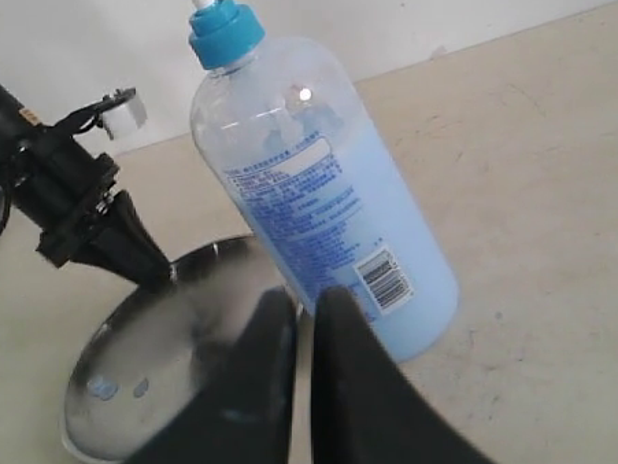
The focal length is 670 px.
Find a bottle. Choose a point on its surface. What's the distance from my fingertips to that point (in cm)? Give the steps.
Where the fingertips would meet: pixel (305, 336), depth ≈ 12.0 cm
Bottle: pixel (311, 187), depth ≈ 32.8 cm
Ahead = object depth - fingertip depth = 32.8 - 12.0 = 20.8 cm
Right of the fingertips ≈ 0.2 cm
Down from the fingertips ≈ -1.7 cm
Total distance = √(ahead² + right² + down²) = √(20.8² + 0.2² + (-1.7)²) = 20.9 cm
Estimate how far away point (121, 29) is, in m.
0.819
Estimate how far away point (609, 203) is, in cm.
40.6
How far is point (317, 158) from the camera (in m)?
0.324
